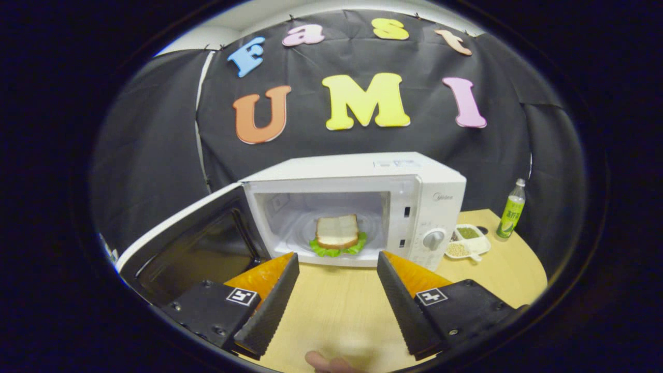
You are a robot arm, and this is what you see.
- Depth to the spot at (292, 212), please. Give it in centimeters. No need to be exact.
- ~51 cm
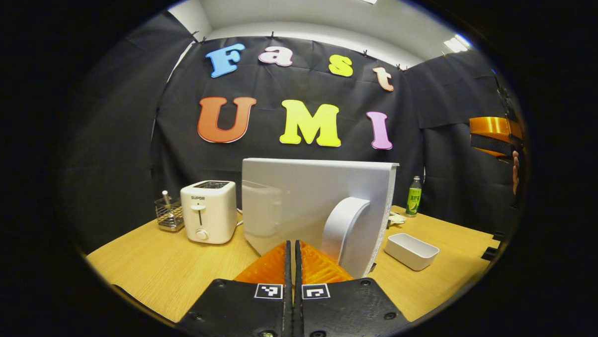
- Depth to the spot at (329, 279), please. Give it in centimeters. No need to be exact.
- ~7 cm
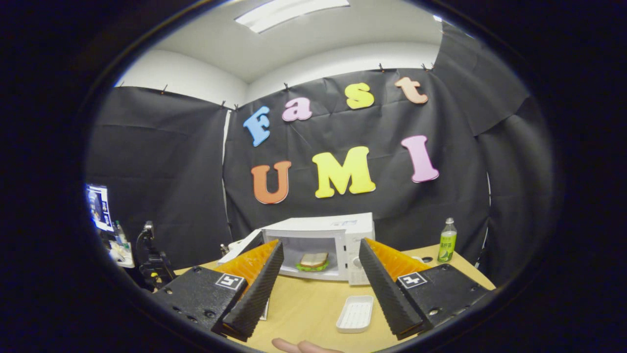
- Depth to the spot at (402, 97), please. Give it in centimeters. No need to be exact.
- ~79 cm
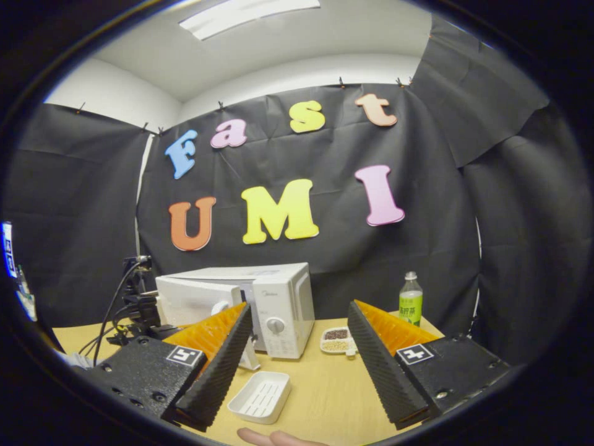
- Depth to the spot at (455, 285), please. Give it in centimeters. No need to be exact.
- ~61 cm
